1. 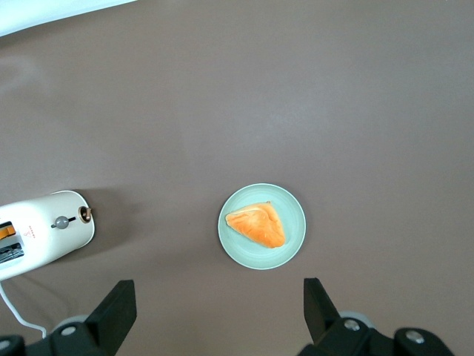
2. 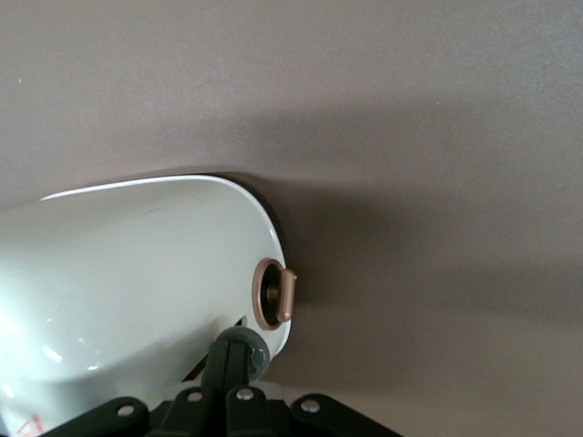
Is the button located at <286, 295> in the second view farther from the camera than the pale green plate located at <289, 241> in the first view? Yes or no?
no
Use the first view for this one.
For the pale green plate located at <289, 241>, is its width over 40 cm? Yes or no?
no
